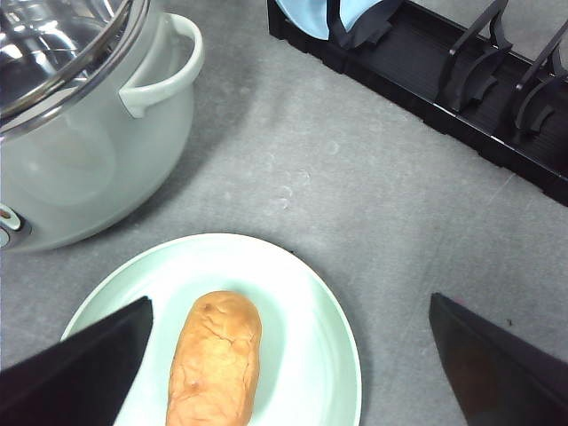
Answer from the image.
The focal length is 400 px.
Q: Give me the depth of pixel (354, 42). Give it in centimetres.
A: Seen from the camera, pixel (354, 42) lies at a depth of 39.8 centimetres.
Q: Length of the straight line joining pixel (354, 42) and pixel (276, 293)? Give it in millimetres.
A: Pixel (354, 42) and pixel (276, 293) sit about 259 millimetres from each other.
